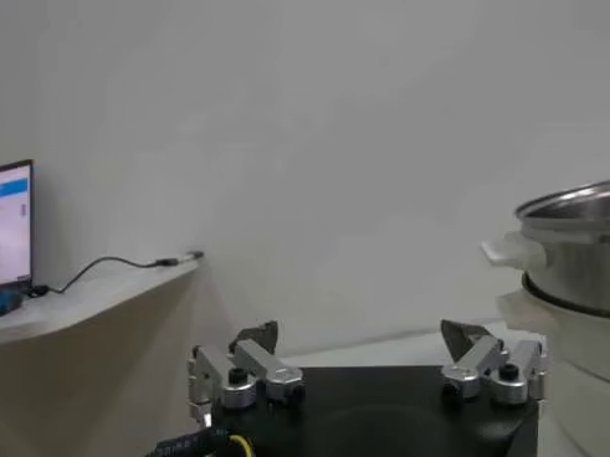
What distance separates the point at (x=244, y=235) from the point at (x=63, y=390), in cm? 51.6 centimeters
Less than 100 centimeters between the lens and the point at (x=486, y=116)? yes
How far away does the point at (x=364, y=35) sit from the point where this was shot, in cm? 66.3 centimeters
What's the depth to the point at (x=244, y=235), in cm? 75.0 centimeters
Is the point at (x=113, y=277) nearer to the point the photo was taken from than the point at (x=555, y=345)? no
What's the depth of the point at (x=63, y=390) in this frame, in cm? 87.4 centimeters
